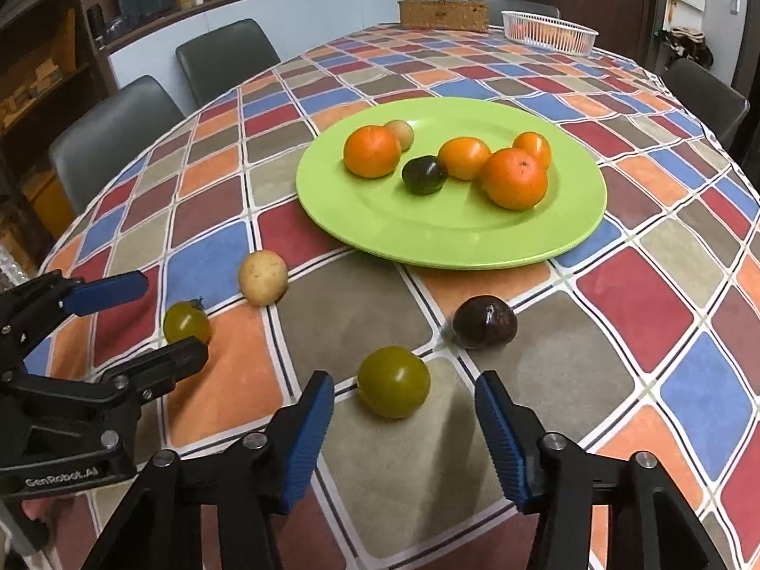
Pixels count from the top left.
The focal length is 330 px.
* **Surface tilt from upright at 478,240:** 70°
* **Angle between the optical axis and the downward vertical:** 38°
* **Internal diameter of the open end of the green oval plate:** 198 millimeters
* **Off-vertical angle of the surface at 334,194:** 72°
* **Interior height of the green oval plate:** 16 millimeters
